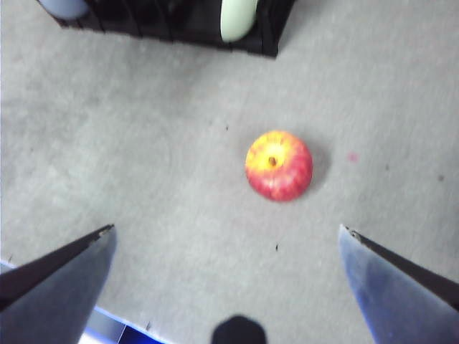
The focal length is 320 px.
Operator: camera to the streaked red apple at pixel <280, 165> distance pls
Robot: 32.6 centimeters
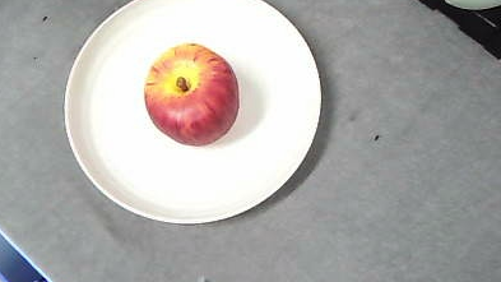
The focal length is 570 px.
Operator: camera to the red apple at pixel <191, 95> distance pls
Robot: 40.6 centimeters
